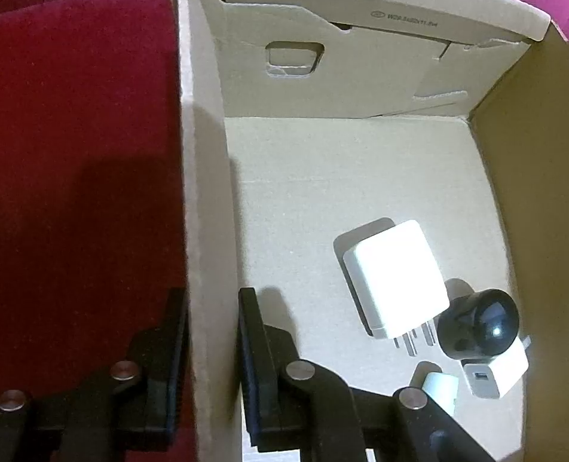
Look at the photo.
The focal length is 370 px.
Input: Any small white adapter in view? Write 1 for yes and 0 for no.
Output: 1
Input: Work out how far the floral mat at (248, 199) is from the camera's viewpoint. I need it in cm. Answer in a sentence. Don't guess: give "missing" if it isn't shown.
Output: missing
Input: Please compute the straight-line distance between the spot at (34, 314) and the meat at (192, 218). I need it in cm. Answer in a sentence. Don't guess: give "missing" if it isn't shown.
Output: missing
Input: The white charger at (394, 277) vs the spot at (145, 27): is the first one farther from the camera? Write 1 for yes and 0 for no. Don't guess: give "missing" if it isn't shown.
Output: 0
